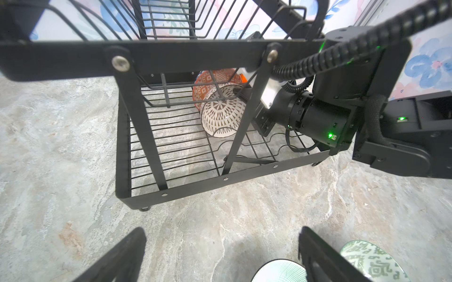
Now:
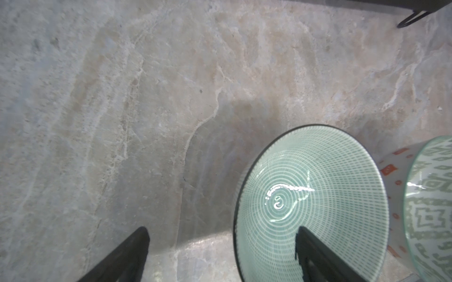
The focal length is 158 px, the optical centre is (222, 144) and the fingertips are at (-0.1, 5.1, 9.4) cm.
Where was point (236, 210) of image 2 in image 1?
out of view
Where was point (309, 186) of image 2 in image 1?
out of view
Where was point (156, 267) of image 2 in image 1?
out of view
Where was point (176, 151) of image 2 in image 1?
out of view
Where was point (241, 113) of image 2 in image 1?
[238, 250]
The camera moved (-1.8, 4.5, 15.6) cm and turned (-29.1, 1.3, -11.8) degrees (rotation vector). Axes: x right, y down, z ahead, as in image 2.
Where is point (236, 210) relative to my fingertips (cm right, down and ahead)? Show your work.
In image 1: out of view, so can't triangulate
Estimated depth: about 8.4 cm
Right of the camera: about 0.7 cm
Down from the camera: about 3.3 cm
From the fingertips = (right, down, depth) - fingertips = (0.7, 3.3, 8.4) - (-0.1, 5.1, 9.4) = (0.8, -1.8, -1.0) cm
Between the fingers? no
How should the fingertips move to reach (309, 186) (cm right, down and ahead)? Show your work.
In image 1: out of view, so can't triangulate
Estimated depth: about 14.0 cm
Right of the camera: about 7.7 cm
Down from the camera: about 3.5 cm
From the fingertips = (right, down, depth) - fingertips = (7.7, 3.5, 14.0) - (-0.1, 5.1, 9.4) = (7.8, -1.6, 4.6) cm
Between the fingers? no
